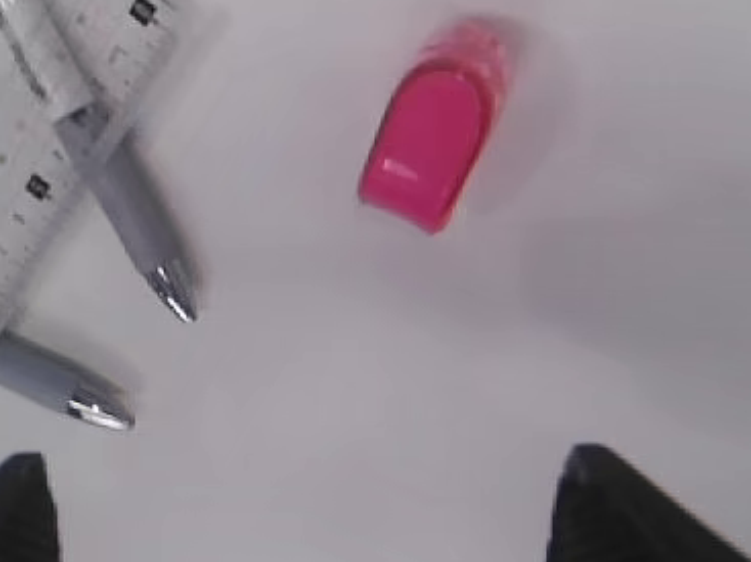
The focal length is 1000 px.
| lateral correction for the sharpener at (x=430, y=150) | right |
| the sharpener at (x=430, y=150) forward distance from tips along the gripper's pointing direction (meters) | 0.07 |
